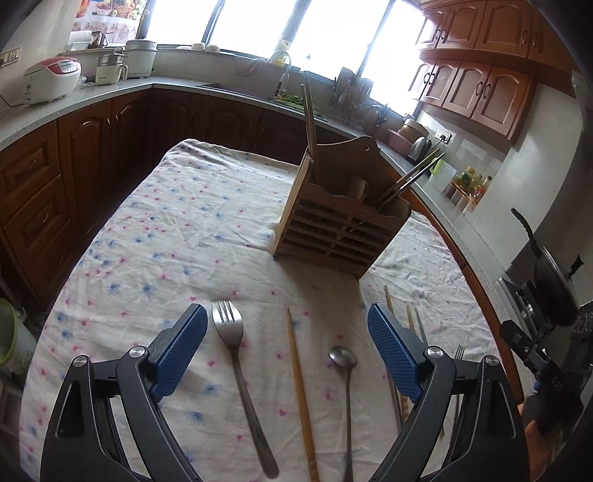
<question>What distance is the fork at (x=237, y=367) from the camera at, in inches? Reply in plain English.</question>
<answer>7.3 in.</answer>
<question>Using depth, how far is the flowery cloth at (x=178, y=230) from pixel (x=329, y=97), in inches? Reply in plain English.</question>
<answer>Around 64.5 in, point to point.</answer>
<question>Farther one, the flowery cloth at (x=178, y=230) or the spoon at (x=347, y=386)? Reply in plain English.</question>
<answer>the flowery cloth</answer>
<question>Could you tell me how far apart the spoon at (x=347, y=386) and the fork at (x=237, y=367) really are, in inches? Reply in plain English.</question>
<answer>They're about 4.6 in apart.</answer>
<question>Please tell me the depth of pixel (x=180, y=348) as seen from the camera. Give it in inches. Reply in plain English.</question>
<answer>I'd say 3.2 in.</answer>
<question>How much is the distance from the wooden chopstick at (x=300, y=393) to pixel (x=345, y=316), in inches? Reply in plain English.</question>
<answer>Straight line: 4.8 in.</answer>
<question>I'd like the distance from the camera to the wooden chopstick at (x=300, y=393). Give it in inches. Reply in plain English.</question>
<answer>7.3 in, roughly.</answer>
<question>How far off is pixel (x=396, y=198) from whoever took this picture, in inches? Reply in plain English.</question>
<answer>Somewhere near 11.4 in.</answer>
